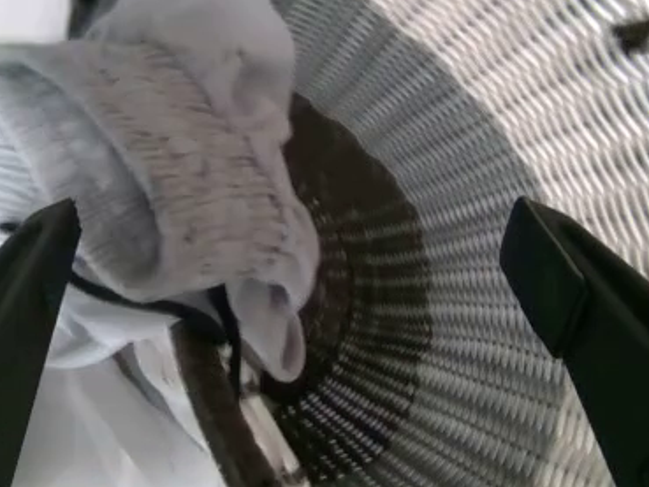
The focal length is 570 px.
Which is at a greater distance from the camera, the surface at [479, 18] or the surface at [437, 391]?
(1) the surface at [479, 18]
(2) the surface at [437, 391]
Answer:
2
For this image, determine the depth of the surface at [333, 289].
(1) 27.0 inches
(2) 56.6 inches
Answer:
1
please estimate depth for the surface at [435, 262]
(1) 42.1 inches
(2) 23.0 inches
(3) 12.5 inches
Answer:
2
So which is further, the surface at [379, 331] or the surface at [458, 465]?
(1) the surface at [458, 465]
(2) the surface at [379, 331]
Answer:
2
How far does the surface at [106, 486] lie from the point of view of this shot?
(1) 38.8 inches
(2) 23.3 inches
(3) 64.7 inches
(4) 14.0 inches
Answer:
2
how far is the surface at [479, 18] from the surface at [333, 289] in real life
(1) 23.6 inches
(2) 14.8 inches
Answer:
2
